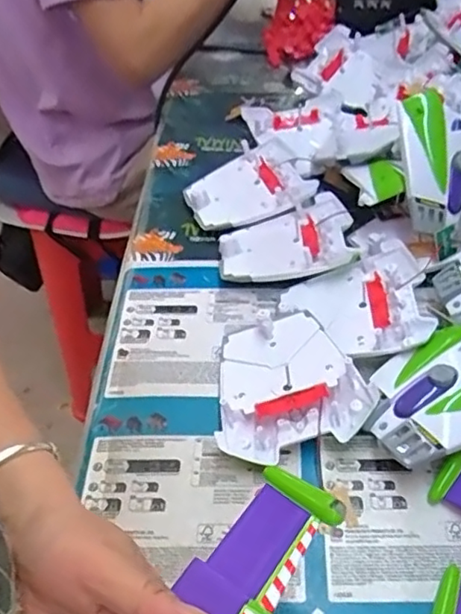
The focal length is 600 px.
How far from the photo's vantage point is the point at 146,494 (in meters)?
0.36

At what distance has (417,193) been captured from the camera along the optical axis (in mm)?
456

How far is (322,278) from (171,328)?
0.12 meters

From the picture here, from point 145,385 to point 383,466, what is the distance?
17.2 cm

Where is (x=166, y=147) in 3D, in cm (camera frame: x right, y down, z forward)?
(-6.0, -15.4, 63.0)

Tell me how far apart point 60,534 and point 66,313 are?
0.93 m

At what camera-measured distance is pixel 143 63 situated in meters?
0.73

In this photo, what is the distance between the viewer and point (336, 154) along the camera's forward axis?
52.7 cm

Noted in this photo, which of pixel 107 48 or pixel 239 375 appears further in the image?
pixel 107 48

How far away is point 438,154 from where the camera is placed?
0.47 meters

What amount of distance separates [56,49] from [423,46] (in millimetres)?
439

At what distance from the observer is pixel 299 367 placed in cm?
39.3

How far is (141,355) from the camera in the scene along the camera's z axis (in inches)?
17.37

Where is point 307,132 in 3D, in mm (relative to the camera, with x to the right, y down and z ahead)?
(79, -167, 609)

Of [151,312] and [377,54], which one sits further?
[377,54]

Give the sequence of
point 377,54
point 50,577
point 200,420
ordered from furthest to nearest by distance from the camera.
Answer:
point 377,54 > point 200,420 > point 50,577

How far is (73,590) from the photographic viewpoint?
248 millimetres

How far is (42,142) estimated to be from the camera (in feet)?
2.87

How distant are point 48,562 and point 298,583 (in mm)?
137

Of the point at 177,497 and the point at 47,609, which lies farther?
the point at 177,497

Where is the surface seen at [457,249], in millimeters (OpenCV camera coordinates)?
(181, -43, 467)

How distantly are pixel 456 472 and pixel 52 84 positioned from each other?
69.8cm

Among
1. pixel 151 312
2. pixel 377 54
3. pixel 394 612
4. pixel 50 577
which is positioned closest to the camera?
pixel 50 577
